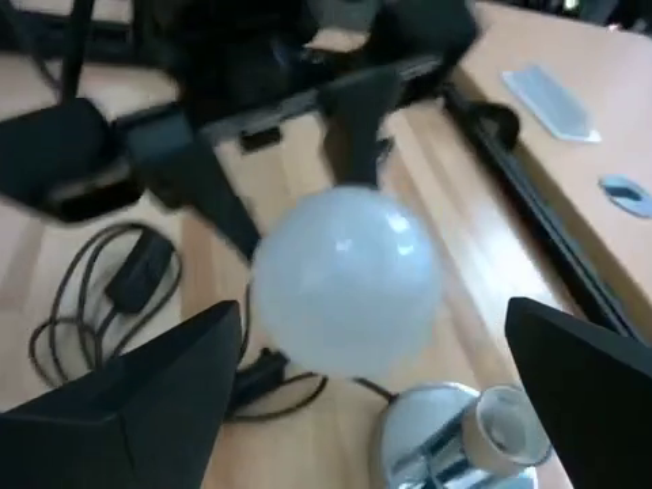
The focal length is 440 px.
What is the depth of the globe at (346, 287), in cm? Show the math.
Real size ≈ 5.9 cm
Edges: (346, 186), (346, 376)
Size in the image = 376 - 186 = 190 px
Distance = focal length * real size / size in the image = 440 * 5.9 / 190 = 13.7 cm
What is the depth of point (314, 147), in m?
0.46
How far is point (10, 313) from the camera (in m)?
0.27
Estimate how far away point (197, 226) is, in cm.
35.1
